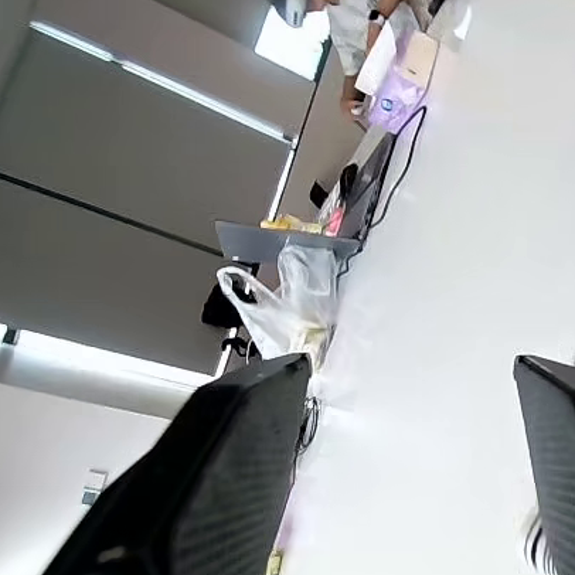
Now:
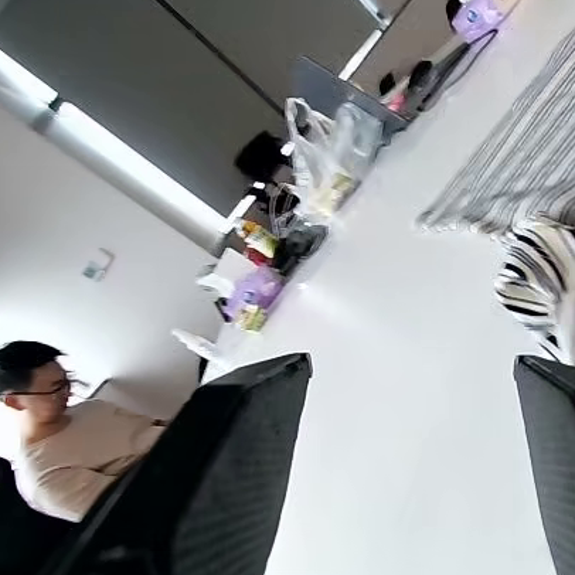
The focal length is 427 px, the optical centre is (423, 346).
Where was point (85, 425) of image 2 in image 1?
out of view
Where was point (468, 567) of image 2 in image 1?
out of view
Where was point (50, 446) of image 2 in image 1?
out of view
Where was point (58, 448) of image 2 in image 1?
out of view
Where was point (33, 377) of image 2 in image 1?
out of view
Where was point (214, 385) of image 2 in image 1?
on the gripper
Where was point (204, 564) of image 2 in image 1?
on the gripper
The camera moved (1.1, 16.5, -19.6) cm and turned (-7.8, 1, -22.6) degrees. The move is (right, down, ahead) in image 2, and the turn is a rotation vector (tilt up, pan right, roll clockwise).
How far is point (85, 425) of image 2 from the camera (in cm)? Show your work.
Match in image 1: out of view, so can't triangulate
Depth: about 136.2 cm
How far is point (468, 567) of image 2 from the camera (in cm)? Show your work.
Match in image 1: out of view, so can't triangulate
Depth: about 17.5 cm
